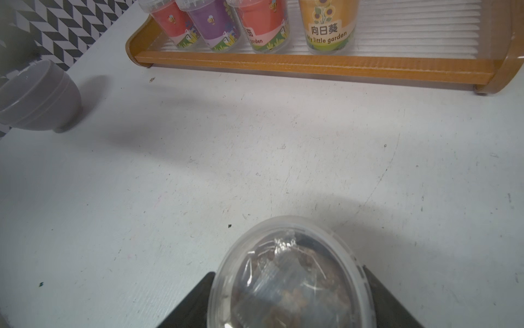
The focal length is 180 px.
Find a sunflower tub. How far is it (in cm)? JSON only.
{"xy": [328, 16], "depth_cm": 16.6}
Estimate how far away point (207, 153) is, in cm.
21.0
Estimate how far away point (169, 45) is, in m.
0.33
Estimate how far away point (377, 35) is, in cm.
21.0
